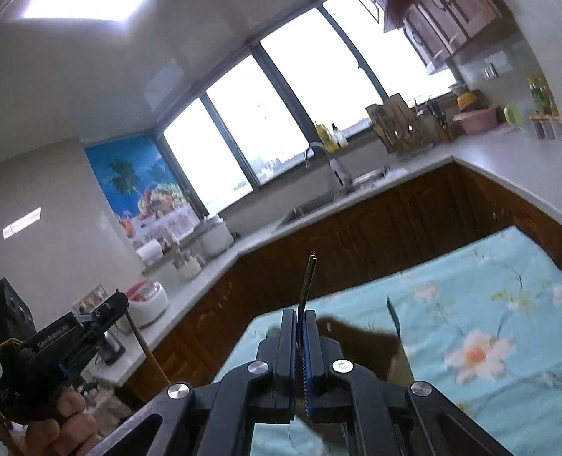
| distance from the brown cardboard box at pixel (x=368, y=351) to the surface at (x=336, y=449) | 16.4 centimetres |
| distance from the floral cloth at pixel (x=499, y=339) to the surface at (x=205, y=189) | 249.8 centimetres |
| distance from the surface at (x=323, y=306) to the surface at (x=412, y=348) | 28.4 centimetres |
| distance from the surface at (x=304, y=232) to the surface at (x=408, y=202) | 59.3 centimetres |
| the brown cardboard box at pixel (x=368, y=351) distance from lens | 23.6 centimetres |
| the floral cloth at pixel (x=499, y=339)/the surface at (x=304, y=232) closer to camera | the floral cloth at pixel (x=499, y=339) |
